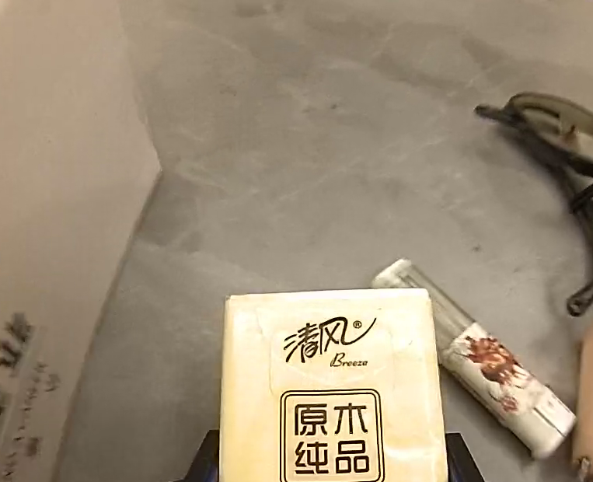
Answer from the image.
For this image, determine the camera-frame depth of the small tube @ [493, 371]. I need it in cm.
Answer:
approximately 13.5 centimetres
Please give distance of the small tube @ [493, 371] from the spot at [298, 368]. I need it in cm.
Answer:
approximately 6.6 centimetres
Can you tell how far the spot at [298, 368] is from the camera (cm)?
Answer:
approximately 10.9 centimetres
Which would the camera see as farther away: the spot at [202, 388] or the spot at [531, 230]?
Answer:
the spot at [531, 230]
